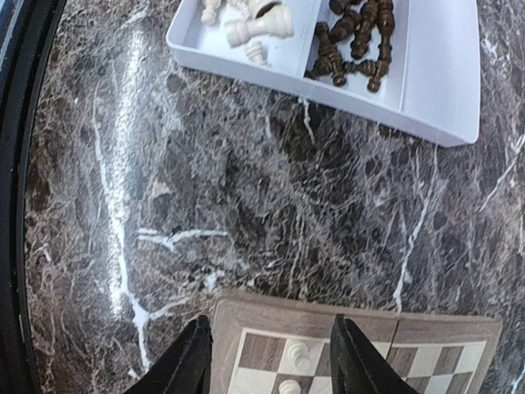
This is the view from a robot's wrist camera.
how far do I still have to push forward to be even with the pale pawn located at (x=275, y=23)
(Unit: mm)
85 millimetres or so.

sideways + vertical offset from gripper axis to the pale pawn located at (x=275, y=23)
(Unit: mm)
Move the gripper 2 millimetres right and 94 millimetres up.

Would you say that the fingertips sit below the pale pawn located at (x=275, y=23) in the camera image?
Yes.

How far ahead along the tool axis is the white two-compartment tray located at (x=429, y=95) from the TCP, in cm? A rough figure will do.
Estimated 21 centimetres.

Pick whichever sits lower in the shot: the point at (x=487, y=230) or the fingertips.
The fingertips are lower in the shot.

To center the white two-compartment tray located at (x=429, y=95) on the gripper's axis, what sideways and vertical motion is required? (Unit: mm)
Move 148 millimetres right and 43 millimetres up.

